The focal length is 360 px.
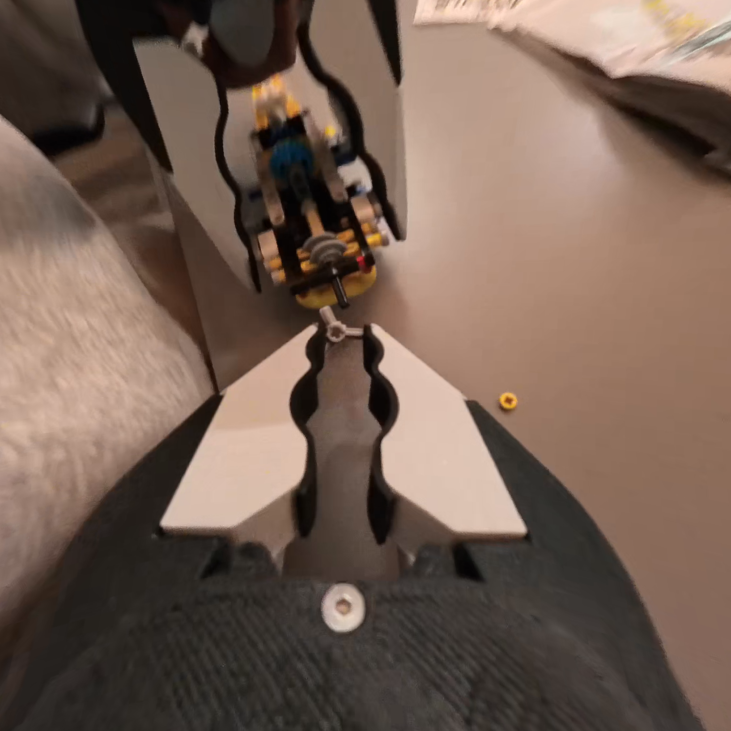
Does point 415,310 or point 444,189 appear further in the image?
point 444,189

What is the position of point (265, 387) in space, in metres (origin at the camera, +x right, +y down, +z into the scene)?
(-0.027, 0.006, 0.096)

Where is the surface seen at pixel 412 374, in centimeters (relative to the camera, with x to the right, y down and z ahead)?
(1.3, 0.2, 10.4)

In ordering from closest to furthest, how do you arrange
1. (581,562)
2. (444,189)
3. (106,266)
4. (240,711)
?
(240,711) → (581,562) → (106,266) → (444,189)

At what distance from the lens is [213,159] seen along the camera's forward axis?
0.140 m

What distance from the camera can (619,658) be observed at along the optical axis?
5.2 cm

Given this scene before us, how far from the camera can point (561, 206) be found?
0.217 metres

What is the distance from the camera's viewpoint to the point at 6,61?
0.205 m

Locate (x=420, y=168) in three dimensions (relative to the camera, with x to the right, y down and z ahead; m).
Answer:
(0.035, -0.130, 0.237)

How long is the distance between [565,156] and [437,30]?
0.156 metres

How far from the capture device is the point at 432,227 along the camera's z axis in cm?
22.2

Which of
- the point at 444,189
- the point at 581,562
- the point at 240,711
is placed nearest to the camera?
the point at 240,711

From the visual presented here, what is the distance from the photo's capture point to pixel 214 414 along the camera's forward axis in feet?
0.284

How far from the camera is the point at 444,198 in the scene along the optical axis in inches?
8.97

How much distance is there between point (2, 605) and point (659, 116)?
36.4cm

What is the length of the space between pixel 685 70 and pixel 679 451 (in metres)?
0.206

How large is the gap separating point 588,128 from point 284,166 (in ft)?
0.650

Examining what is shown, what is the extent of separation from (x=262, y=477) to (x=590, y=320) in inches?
7.41

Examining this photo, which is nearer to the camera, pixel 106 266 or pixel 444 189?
pixel 106 266

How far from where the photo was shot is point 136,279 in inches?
7.29

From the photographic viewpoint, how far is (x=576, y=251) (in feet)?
0.678

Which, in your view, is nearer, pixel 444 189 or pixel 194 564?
pixel 194 564

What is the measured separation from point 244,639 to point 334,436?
14.1 centimetres
